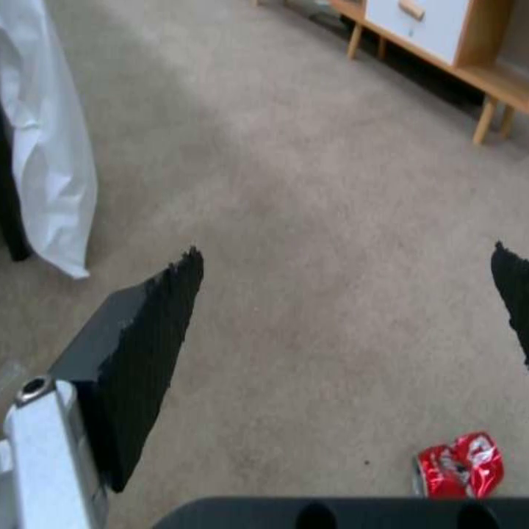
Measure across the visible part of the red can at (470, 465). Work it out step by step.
True size: about 12.4 cm
Endpoints: (417, 474), (502, 461)
Size in the image = sqrt((502 - 417)^2 + (474 - 461)^2) = 86 px
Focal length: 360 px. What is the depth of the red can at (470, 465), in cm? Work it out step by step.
Depth = focal length * true size / size in the image = 360 * 12.4 / 86 = 51.9 cm
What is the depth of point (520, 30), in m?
1.30
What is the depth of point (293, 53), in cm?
159.0
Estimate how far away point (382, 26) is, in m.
1.45
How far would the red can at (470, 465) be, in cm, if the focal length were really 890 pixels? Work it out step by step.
Depth = focal length * true size / size in the image = 890 * 12.4 / 86 = 128.3 cm
